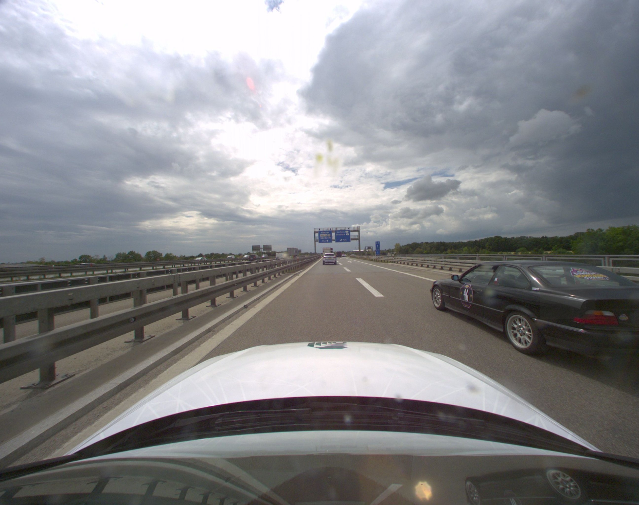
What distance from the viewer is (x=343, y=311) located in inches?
243

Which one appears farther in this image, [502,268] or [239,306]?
[239,306]

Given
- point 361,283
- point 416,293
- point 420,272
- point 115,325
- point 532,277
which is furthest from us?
point 420,272

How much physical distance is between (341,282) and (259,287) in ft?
13.3

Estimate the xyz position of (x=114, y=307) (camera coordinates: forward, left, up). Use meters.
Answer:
(7.56, 6.61, -1.76)

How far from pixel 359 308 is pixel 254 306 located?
9.81 ft

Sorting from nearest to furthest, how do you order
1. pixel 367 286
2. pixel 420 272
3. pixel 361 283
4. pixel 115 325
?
pixel 115 325 → pixel 367 286 → pixel 361 283 → pixel 420 272

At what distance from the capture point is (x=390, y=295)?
328 inches

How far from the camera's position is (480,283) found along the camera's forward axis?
4.57 m

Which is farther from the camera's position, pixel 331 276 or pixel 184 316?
pixel 331 276

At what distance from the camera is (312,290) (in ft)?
32.0

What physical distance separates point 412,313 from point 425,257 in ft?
57.8

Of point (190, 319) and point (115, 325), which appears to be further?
point (190, 319)

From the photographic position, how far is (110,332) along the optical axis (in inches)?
123

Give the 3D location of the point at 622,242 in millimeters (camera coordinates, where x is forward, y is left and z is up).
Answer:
(75420, -94071, 2763)

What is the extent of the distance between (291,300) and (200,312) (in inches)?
105

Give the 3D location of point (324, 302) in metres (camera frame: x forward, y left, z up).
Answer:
(7.39, -0.01, -1.58)

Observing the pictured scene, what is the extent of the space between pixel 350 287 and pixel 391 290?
1888mm

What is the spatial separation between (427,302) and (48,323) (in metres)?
7.67

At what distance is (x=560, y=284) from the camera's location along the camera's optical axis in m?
3.96

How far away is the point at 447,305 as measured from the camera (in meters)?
5.74

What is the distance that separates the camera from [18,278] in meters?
18.0

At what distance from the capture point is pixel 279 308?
21.6ft
